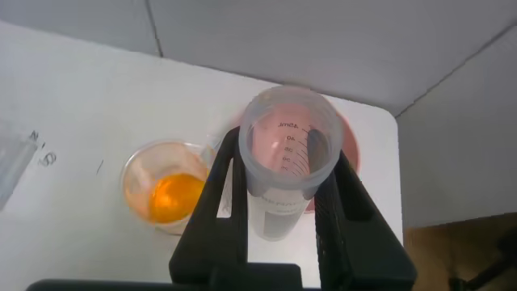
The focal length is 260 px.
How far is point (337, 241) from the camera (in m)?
0.075
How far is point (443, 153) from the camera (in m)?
0.485
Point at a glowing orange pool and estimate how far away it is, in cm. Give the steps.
Position in the image: (174, 198)
Edges: (163, 223), (184, 173)
Size in the image = √((184 - 163)² + (223 - 173)²) = 54 px
True size ≈ 6.5 cm
Distance = focal length × true size / size in the image = 260 × 6.5 / 54 = 31.3 cm
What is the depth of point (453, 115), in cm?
39.5
